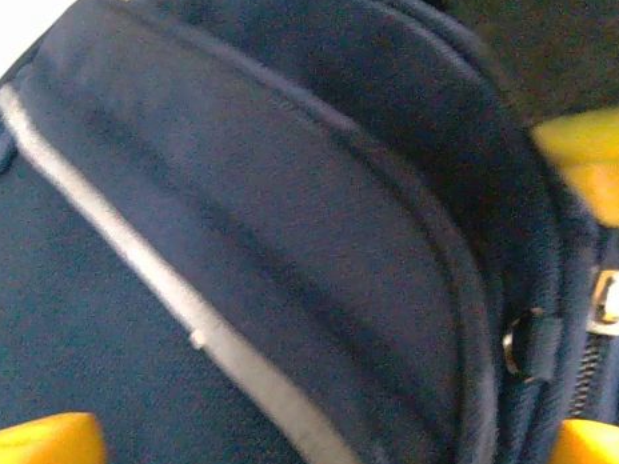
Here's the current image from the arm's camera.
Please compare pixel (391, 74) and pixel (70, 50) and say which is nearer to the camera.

Pixel (391, 74)

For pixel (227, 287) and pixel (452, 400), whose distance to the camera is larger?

Pixel (227, 287)

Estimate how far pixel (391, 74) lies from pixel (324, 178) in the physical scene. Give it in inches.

About 1.2 inches

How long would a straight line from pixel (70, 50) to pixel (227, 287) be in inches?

About 4.5 inches

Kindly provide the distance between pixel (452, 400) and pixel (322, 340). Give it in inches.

About 1.1 inches

